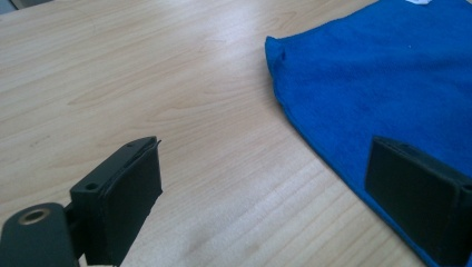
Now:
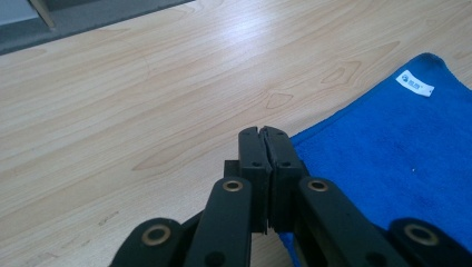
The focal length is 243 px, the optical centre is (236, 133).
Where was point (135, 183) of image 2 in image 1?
[68, 113]
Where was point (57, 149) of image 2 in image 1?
[0, 92]
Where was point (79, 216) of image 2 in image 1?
[13, 140]
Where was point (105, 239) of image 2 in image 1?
[34, 157]
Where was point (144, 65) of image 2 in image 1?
[91, 26]
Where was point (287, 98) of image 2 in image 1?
[220, 43]
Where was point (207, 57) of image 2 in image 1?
[150, 17]
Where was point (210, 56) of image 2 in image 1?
[153, 16]
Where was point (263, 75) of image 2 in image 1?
[200, 27]
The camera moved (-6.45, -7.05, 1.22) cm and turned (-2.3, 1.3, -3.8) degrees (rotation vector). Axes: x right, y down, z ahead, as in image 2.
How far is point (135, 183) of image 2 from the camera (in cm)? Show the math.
Match in image 1: (68, 113)
Lens distortion: small
With the camera's turn undone = (68, 113) rotated by (2.3, -1.3, 3.8) degrees = (61, 91)
Shift in y = 91 - 183 = -92 px
Pixels from centre = 91 - 133 = -42 px
Depth = (focal length * move down - pixels from centre * move ahead) / shift = (243 * (-7.05) - (-42) * 1.22) / (-92) = (-1713.15 - (-51.24)) / (-92) = -1661.91 / (-92) = 18.1 cm
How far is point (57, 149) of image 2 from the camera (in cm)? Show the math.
Match in image 1: (0, 92)
Lens distortion: small
With the camera's turn undone = (0, 92) rotated by (2.3, -1.3, 3.8) degrees = (-9, 65)
Shift in y = 65 - 149 = -84 px
Pixels from centre = 65 - 133 = -68 px
Depth = (focal length * move down - pixels from centre * move ahead) / shift = (243 * (-7.05) - (-68) * 1.22) / (-84) = (-1713.15 - (-82.96)) / (-84) = -1630.19 / (-84) = 19.4 cm
